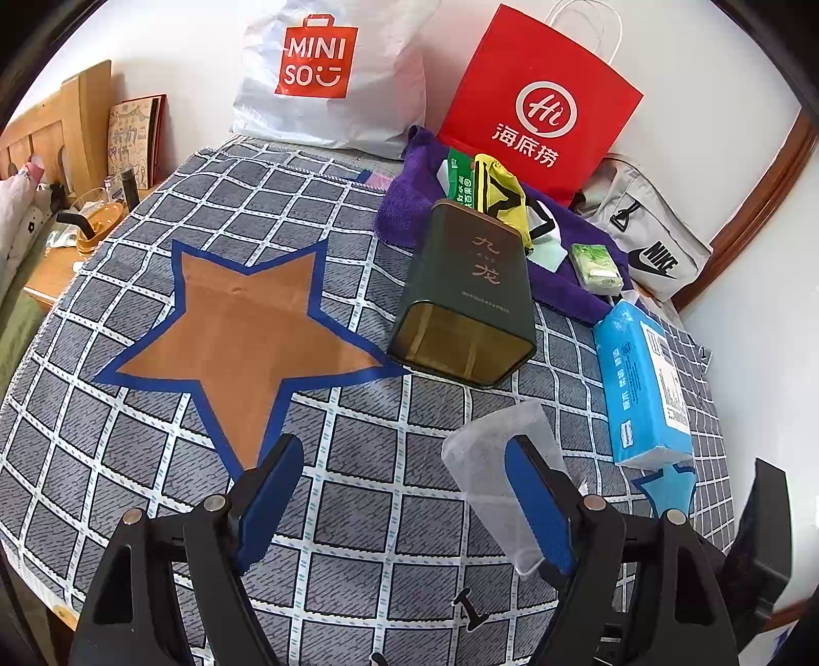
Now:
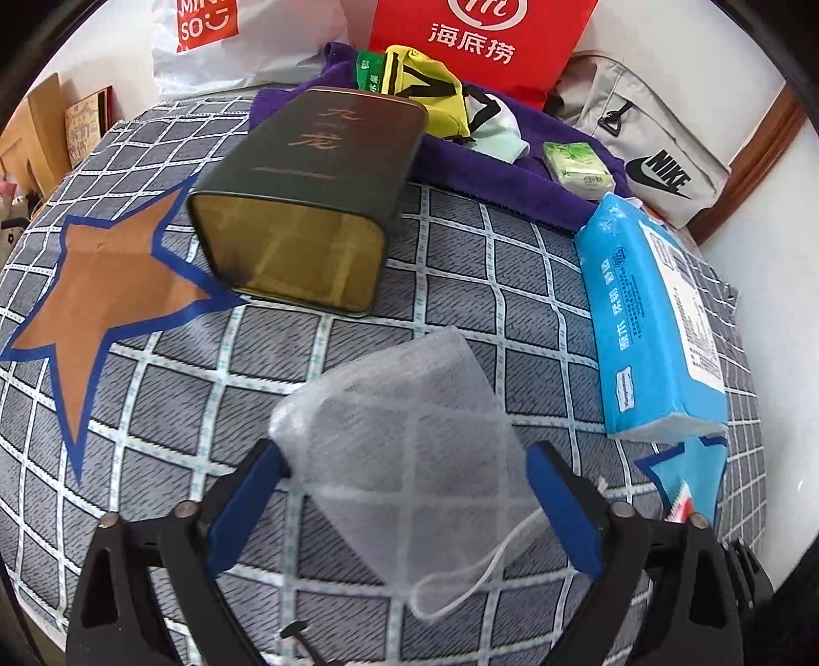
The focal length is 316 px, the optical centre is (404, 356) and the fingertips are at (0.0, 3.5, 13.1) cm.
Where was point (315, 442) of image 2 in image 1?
[471, 469]
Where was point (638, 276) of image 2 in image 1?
[638, 363]
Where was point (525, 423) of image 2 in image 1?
[572, 455]
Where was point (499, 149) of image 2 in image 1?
[550, 258]
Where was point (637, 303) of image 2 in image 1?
[636, 381]
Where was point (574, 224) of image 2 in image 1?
[594, 319]
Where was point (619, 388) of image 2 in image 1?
[622, 433]
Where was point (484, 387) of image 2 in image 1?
[550, 434]
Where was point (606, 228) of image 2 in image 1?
[618, 327]
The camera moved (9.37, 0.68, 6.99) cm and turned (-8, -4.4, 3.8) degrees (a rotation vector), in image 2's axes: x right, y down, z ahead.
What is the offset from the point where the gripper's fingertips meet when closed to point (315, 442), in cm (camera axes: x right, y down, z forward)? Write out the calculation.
Match in image 1: (471, 469)
Lens distortion: small
Without the rotation = (471, 469) rotated by (8, 4.4, -3.8) degrees = (500, 418)
Shift in x = 500 - 315 = 185 px
Pixels from centre = 500 - 404 = 96 px
Depth = (focal length * move right - pixels from centre * move ahead) / shift = (316 * 9.37 - 96 * 6.99) / 185 = (2960.92 - 671.04) / 185 = 2289.88 / 185 = 12.4 cm
Right of the camera ~ -3.7 cm
Down from the camera ~ 3.6 cm
From the fingertips = (right, down, depth) - fingertips = (-3.7, 3.6, 12.4) - (0.0, 3.5, 13.1) = (-3.7, 0.1, -0.7) cm
If I closed now, would that point be between the fingertips? maybe
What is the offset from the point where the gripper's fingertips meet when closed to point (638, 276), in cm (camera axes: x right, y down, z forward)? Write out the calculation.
Match in image 1: (638, 363)
Lens distortion: too large to triangulate
Estimated depth ~ 13.7 cm
Right of the camera ~ 13.1 cm
Down from the camera ~ -4.4 cm
From the fingertips = (right, down, depth) - fingertips = (13.1, -4.4, 13.7) - (0.0, 3.5, 13.1) = (13.1, -7.9, 0.6) cm
If I closed now, would that point be between the fingertips? no
